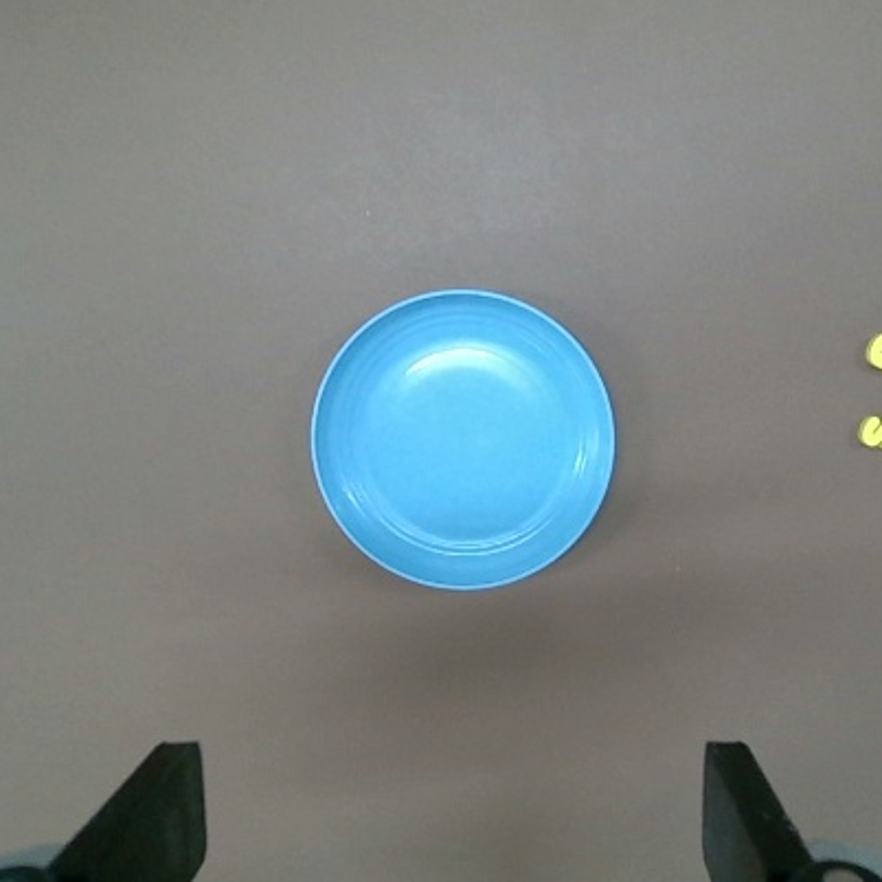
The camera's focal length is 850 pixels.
Teleop here, how wide is the blue plate so I can set the jaws?
[A] 30.2 cm
[B] 46.6 cm
[C] 71.9 cm
[D] 19.6 cm
=> [D] 19.6 cm
